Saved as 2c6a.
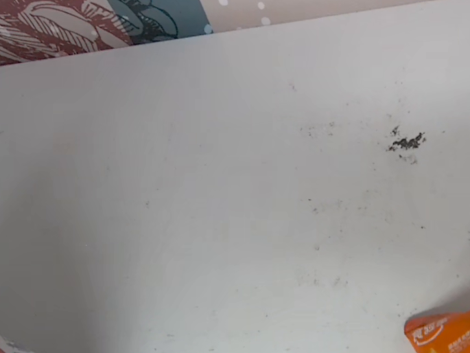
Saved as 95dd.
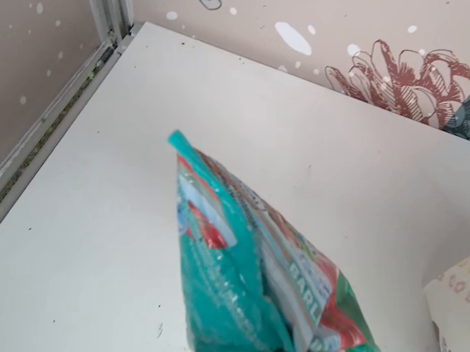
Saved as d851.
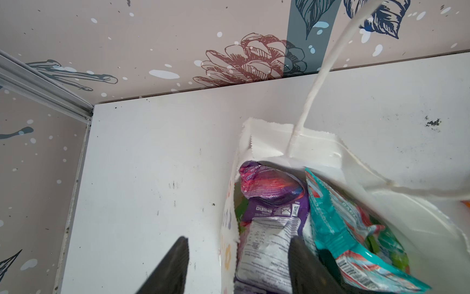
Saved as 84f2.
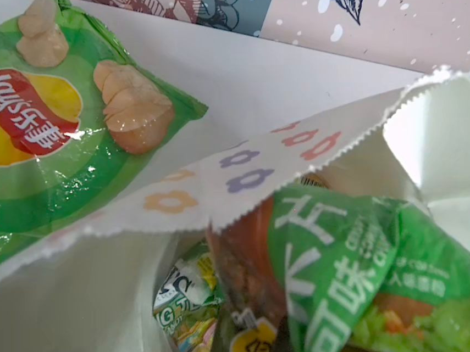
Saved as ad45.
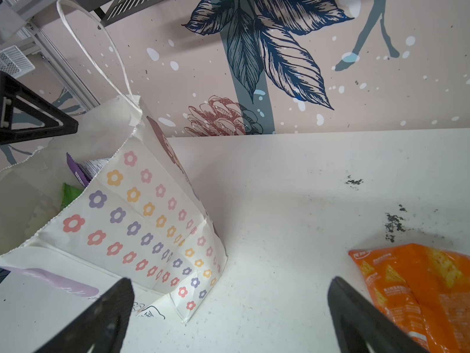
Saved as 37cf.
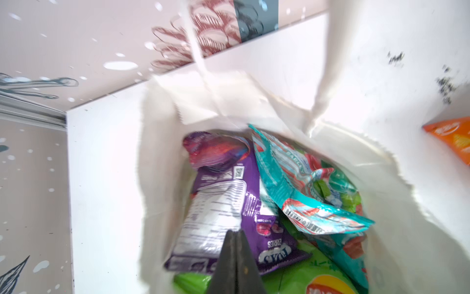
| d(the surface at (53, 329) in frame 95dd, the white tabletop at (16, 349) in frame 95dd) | 29 mm |
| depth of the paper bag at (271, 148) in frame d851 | 182 mm |
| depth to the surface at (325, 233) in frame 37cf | 130 mm |
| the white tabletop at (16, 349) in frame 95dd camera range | 339 mm |
